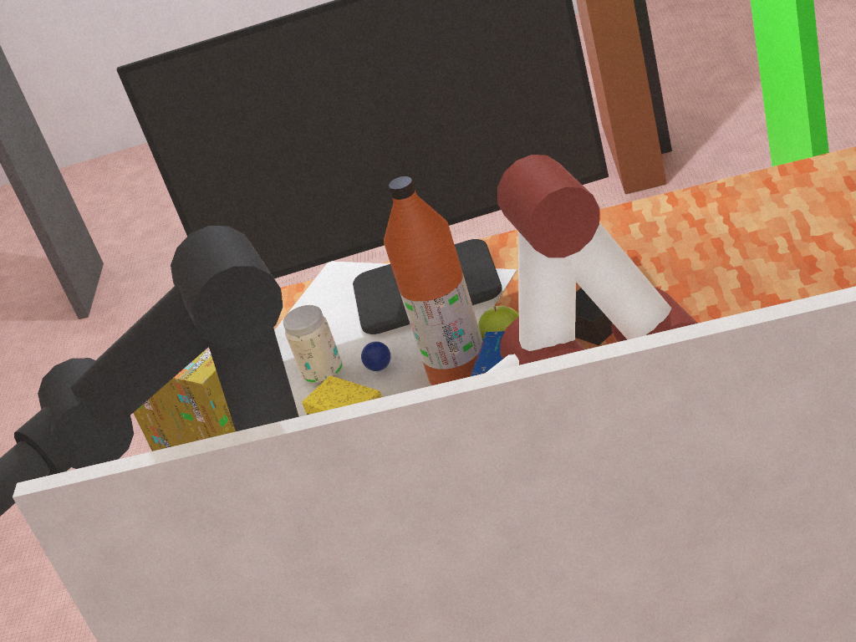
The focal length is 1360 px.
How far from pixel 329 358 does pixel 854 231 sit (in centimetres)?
76.7

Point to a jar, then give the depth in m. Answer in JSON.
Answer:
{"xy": [312, 343], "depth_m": 1.918}

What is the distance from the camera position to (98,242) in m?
4.441

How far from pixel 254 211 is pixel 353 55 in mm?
276

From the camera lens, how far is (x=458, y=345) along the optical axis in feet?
5.988

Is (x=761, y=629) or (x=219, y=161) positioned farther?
(x=219, y=161)

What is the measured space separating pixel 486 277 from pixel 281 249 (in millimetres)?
310

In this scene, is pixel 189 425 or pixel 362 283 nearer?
pixel 189 425

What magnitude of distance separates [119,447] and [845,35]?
3417 millimetres

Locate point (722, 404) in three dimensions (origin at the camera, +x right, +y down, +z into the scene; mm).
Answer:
(267, 75, 1233)

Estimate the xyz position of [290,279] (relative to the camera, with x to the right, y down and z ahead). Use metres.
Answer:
(-0.399, -0.120, 3.941)

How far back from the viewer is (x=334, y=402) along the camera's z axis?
1.867m

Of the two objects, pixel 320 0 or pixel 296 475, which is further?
pixel 320 0

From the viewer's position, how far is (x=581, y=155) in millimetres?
2001

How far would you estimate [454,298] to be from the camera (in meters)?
1.789

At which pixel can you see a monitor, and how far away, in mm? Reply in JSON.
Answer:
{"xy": [363, 119], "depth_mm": 1919}

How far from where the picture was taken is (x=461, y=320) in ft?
5.939

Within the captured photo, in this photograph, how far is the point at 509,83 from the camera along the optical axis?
1.921m

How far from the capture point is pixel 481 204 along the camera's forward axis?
6.631ft
